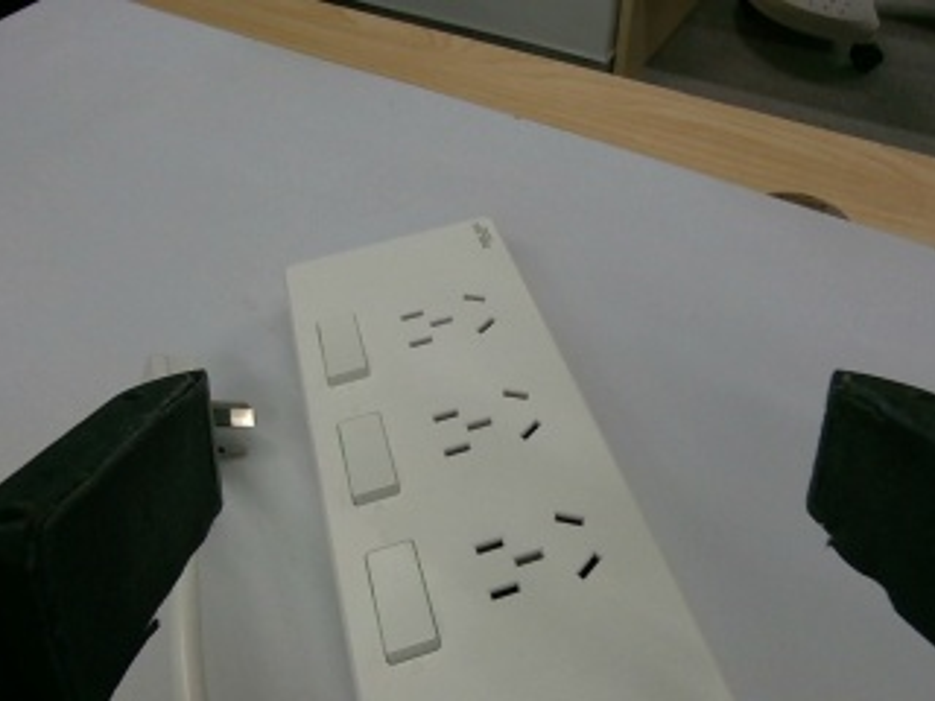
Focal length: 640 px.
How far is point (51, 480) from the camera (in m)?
0.064
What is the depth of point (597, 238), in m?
0.278
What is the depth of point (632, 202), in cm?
29.0
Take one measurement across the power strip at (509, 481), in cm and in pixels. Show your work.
True size ≈ 8.4 cm
Endpoints: (329, 527), (613, 456)
Apparent size = √((613 − 329)² + (527 − 456)²) = 293 px
